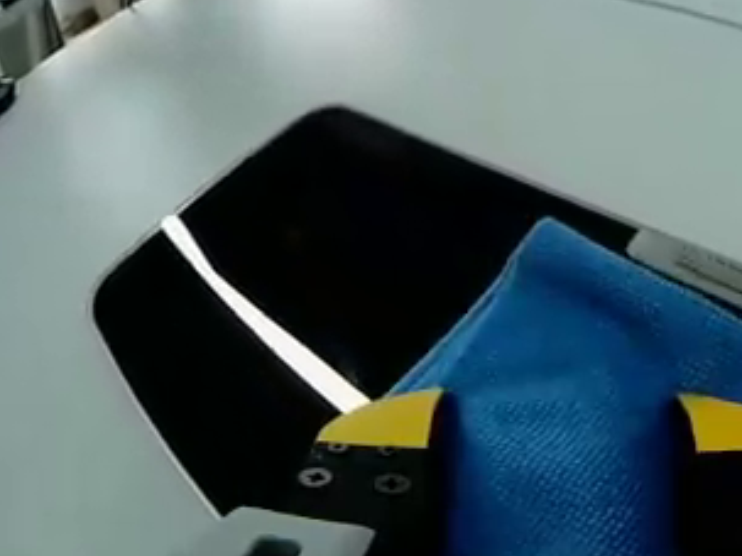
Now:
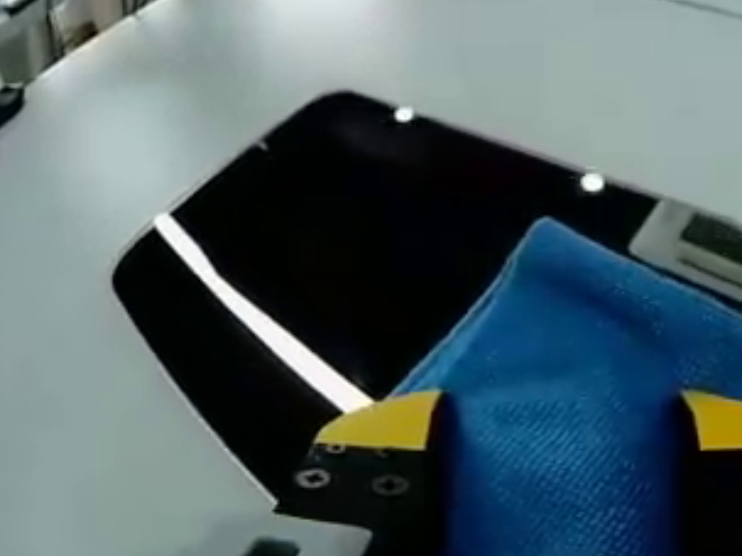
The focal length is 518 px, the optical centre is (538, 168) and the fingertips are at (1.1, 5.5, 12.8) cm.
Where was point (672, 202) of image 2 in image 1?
[657, 232]
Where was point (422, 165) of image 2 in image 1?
[424, 170]
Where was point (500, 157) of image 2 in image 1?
[498, 183]
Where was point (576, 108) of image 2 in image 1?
[581, 130]
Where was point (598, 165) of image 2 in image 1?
[592, 195]
